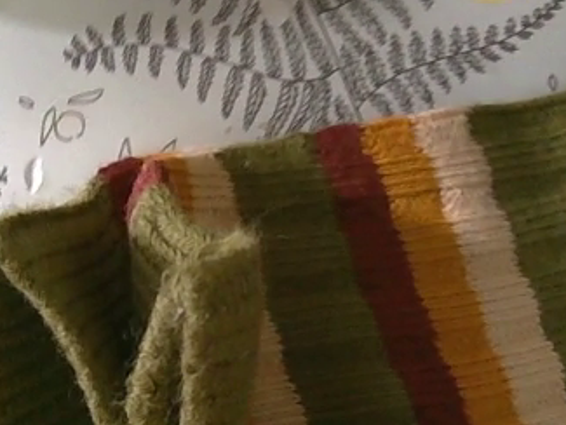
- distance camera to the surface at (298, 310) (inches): 4.8
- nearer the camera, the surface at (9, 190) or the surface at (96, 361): surface at (96, 361)
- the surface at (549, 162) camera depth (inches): 5.3
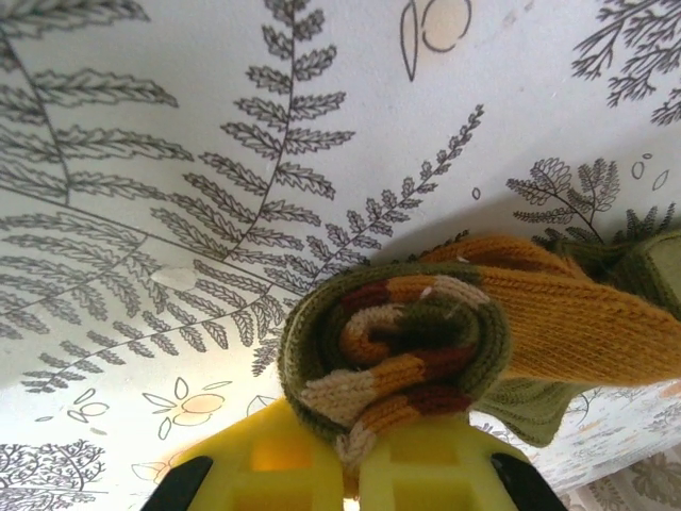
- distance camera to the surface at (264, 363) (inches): 4.0
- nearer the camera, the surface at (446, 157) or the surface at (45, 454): surface at (446, 157)
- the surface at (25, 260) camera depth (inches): 2.4
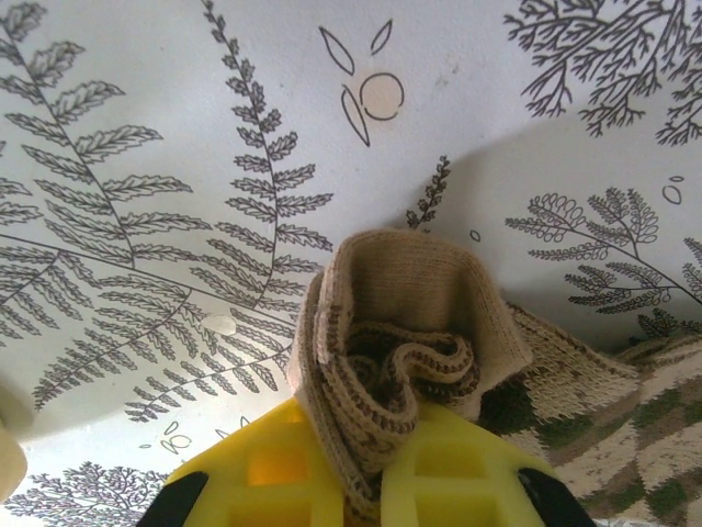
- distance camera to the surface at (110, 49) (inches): 2.4
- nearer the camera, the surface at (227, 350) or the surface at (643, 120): surface at (643, 120)
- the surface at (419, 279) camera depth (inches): 3.4
